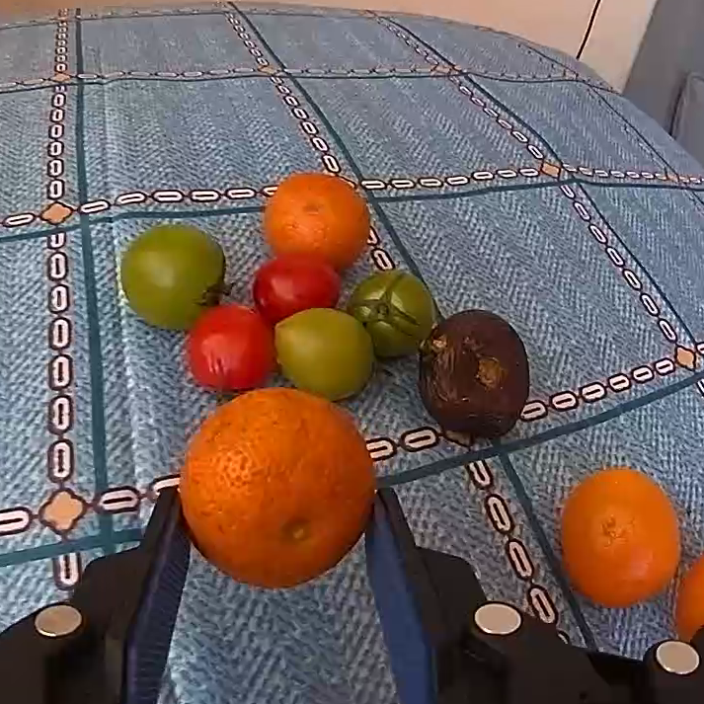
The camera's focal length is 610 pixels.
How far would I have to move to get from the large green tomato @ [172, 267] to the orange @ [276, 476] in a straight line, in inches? Approx. 4.0 inches
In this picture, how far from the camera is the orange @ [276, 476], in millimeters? Approx. 102 millimeters
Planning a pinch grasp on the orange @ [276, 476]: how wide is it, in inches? Approx. 1.4 inches
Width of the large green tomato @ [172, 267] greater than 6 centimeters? No
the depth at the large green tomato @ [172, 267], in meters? Approx. 0.184 meters
